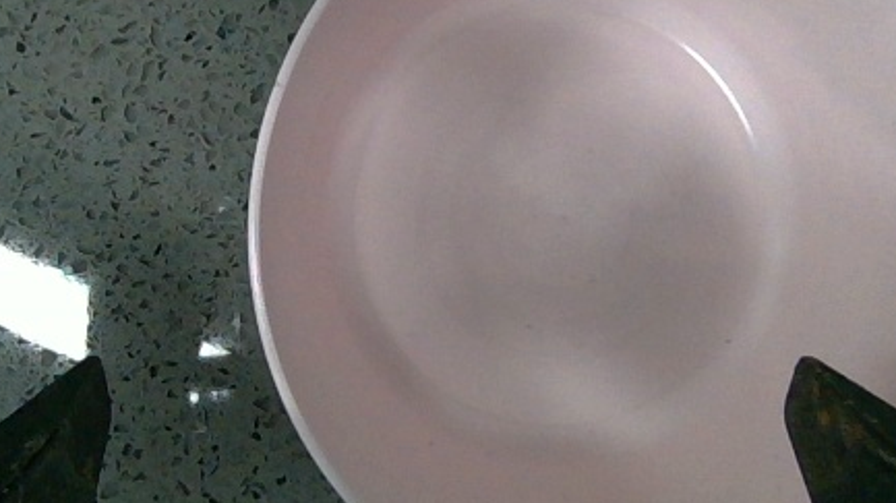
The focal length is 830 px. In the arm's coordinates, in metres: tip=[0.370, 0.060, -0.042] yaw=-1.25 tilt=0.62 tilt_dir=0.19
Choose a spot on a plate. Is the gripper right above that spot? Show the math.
Plate: at (642, 123)
Where the gripper would land: (378, 341)
Gap right in the picture ≈ 0.052 m
Gap up in the picture ≈ 0.044 m
Picture right, in the arm's axes = (cos(yaw), sin(yaw)) = (cos(-1.25), sin(-1.25)) = (0.315, -0.949)
Picture up, in the arm's axes = (-sin(yaw), cos(yaw)) = (0.949, 0.315)
Move = gap right * picture right + gap up * picture up = 0.052 * (0.315, -0.949) + 0.044 * (0.949, 0.315) = (0.058, -0.035) m
Goal = tip + move = (0.370, 0.060) + (0.058, -0.035) = (0.428, 0.025) m
Length of the move = sqrt(0.058^2 + (-0.035)^2) = 0.068 m
Lined up (within 0.02 m)? 0.068 >= 0.02, so no
